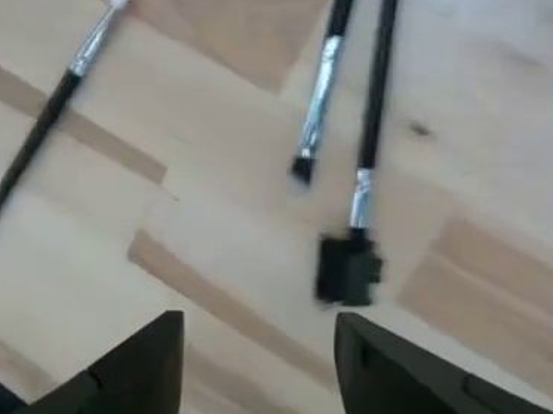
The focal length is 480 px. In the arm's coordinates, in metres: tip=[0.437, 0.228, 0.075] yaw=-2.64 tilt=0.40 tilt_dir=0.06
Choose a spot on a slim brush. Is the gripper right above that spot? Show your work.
Slim brush: at (323, 80)
Going straight down, the gripper lands at: (318, 260)
Error right in the picture ~ 0.000 m
Error up in the picture ~ 0.064 m
Picture right, in the arm's axes = (cos(yaw), sin(yaw)) = (cos(-2.64), sin(-2.64)) = (-0.877, -0.481)
Picture up, in the arm's axes = (-sin(yaw), cos(yaw)) = (0.481, -0.877)
Move = error right * picture right + error up * picture up = 0.000 * (-0.877, -0.481) + 0.064 * (0.481, -0.877) = (0.031, -0.056) m
Target = tip + move = (0.437, 0.228) + (0.031, -0.056) = (0.468, 0.172) m
Distance to move = sqrt(0.031**2 + (-0.056)**2) = 0.064 m
Lined up (within 0.02 m)? 0.064 >= 0.02, so no
